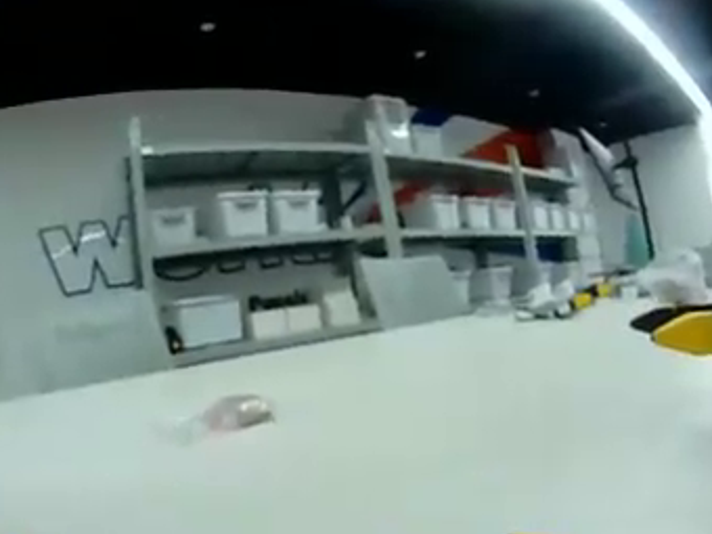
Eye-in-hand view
1. Which is the more distant of the point at (168, 160) and the point at (137, 484)?
The point at (168, 160)
2. Which has the lower depth value, the point at (562, 141) or the point at (149, 486)?
The point at (149, 486)
3. Give the depth of the point at (156, 218) relative to the camera.
2.41 metres
4. Between the point at (409, 336) and the point at (359, 315), what's closest to the camera?
The point at (409, 336)
5. Give an estimate of the distance between the point at (156, 218) and the point at (409, 336).
1.87 metres
